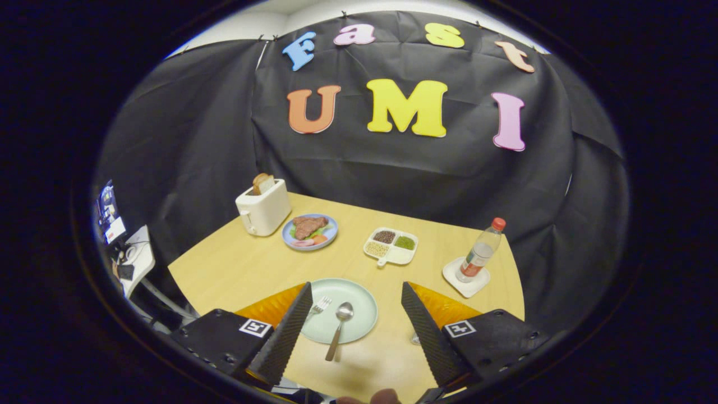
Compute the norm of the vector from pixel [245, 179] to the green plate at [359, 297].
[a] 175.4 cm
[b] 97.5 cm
b

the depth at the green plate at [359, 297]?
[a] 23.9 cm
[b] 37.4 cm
b

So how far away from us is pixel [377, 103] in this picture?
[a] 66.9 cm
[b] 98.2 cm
a

